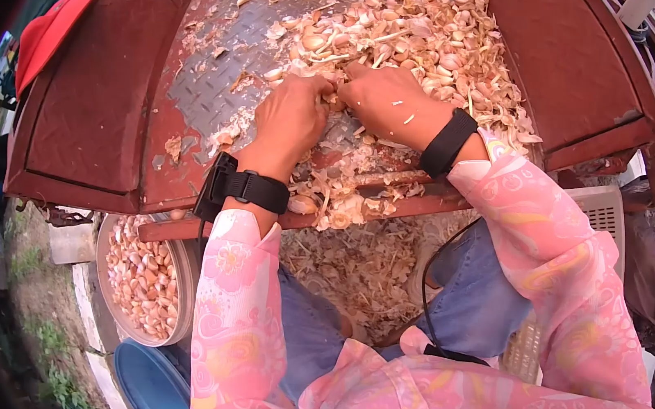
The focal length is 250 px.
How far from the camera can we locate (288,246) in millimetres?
720

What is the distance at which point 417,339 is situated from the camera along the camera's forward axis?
0.330 meters

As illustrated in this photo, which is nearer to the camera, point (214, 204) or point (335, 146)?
point (214, 204)

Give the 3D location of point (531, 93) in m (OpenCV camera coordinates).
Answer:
(0.298, -0.170, 0.258)

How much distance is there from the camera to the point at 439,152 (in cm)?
19.3

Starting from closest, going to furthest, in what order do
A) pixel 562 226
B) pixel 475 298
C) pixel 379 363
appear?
pixel 562 226 → pixel 475 298 → pixel 379 363

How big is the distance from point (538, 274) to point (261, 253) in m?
0.256

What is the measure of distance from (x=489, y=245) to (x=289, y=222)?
24.8 centimetres

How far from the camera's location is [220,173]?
0.741 ft

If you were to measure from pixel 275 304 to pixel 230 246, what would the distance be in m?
0.082

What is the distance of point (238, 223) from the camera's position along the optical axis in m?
0.194

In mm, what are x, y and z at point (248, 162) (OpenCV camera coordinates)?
(-70, -36, 212)

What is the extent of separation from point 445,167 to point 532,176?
8.3cm

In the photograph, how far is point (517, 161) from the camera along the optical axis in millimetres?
171

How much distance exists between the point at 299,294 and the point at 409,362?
8.20 inches

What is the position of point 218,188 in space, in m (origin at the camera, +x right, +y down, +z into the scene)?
(-0.106, -0.015, 0.229)

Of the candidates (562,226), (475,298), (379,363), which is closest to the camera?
(562,226)

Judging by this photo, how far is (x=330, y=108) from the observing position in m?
0.302

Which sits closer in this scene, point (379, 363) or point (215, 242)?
point (215, 242)

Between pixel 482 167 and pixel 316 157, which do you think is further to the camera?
pixel 316 157

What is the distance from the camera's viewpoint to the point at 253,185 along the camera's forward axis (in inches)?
7.85

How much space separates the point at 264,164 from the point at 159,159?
23.8 cm

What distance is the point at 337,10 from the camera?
0.342 metres
